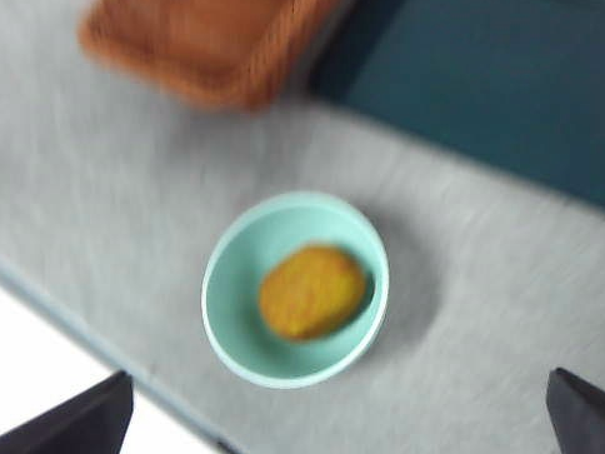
Estimate how far from the lens the bowl at <241, 329> is.
[A] 374 mm
[B] 779 mm

A

Say which is more distant from the camera: the spot at <136, 130> or the spot at <578, 362>.
[A] the spot at <578, 362>
[B] the spot at <136, 130>

B

So how far away from us is the spot at <325, 232> in this picture?
[A] 1524 mm
[B] 382 mm
[C] 606 mm
[D] 961 mm

B

Camera-wise, the spot at <353, 129> or the spot at <31, 18>, which is closer?
[A] the spot at <31, 18>
[B] the spot at <353, 129>

B

